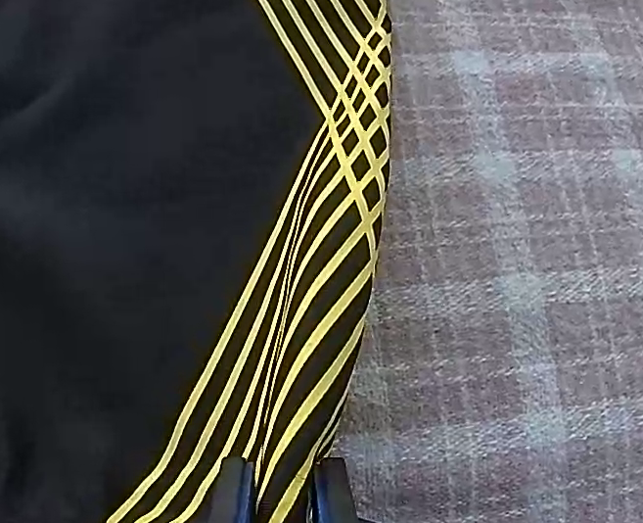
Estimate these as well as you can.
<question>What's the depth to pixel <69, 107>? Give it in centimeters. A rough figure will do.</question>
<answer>17cm</answer>
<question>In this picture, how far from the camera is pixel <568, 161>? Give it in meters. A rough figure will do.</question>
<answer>0.18m</answer>
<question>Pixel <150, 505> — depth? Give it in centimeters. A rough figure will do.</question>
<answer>13cm</answer>
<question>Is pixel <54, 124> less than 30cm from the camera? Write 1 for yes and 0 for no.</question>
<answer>1</answer>
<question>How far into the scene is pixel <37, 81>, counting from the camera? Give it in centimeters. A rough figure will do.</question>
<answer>18cm</answer>
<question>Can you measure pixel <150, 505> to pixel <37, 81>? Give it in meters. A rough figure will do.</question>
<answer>0.14m</answer>
